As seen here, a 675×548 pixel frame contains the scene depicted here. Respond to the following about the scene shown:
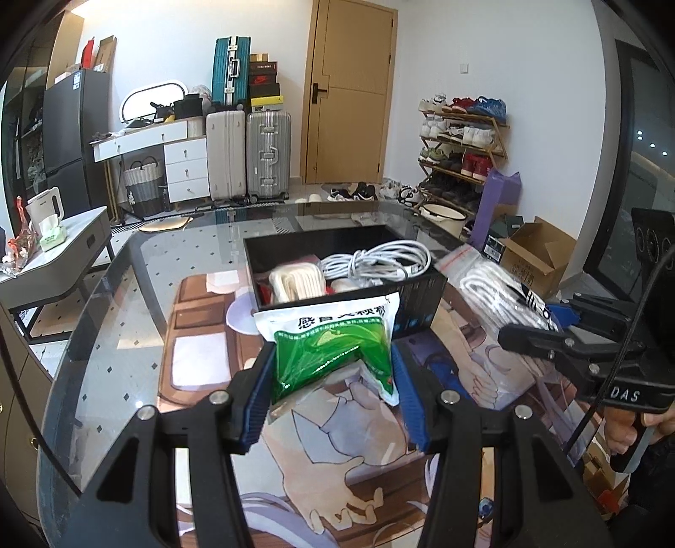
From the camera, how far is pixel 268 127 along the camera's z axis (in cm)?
163.2

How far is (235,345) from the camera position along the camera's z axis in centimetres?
23.0

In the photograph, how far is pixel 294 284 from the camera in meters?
0.236

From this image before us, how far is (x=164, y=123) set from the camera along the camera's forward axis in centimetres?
132.6

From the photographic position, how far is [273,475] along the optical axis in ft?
0.440

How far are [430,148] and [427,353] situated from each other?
1.949 metres

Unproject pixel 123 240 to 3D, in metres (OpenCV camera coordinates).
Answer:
(-1.478, -0.274, 1.339)

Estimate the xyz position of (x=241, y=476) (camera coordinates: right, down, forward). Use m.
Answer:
(-0.064, 0.133, 0.129)

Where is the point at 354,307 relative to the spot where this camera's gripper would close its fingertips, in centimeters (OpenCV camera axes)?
(1.0, -2.0, 0.8)

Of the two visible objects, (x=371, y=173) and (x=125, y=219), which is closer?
(x=125, y=219)

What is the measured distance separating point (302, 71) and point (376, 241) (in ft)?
7.956

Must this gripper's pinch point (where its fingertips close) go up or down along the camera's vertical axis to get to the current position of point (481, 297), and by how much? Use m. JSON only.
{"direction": "up", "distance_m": 0.024}

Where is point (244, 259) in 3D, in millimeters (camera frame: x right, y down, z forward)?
(-136, -32, 372)

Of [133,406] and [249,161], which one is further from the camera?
[249,161]

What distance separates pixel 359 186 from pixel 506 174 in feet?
4.030

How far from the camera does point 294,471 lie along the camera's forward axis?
0.139 m

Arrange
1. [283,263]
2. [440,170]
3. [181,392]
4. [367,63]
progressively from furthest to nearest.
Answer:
[367,63], [440,170], [283,263], [181,392]

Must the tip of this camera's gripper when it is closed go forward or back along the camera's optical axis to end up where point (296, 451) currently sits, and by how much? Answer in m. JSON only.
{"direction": "forward", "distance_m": 0.022}

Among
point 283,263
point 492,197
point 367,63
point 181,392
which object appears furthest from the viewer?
point 367,63

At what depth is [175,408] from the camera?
161 millimetres

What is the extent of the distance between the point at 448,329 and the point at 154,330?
33.1 cm

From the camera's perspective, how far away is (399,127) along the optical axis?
226.9 centimetres

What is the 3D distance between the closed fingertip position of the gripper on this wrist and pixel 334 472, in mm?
97

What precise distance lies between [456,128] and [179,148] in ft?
6.527

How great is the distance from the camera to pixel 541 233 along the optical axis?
1128 millimetres

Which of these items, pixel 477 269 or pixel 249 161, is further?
pixel 249 161

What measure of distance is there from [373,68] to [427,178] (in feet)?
4.506
